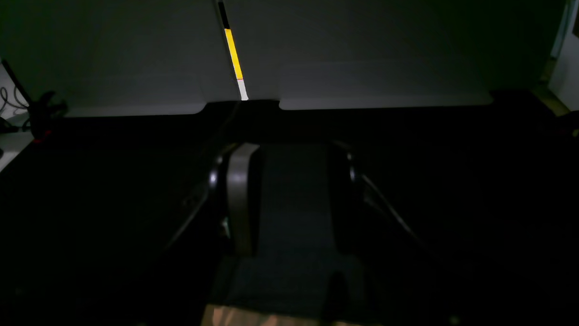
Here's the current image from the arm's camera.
Q: Say the depth of the spot at (x=318, y=46). Give it in cm.
A: Around 53.9 cm.
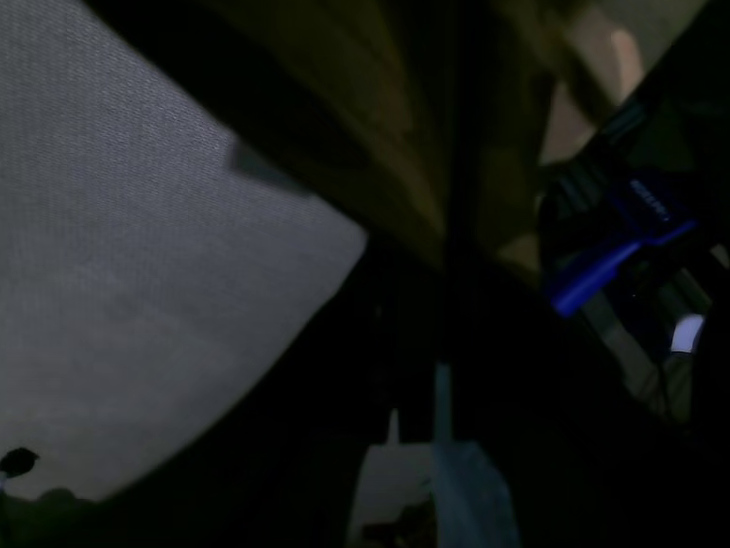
Q: Say the depth of the spot at (x=61, y=361). Give it in cm.
A: Around 22.0 cm.
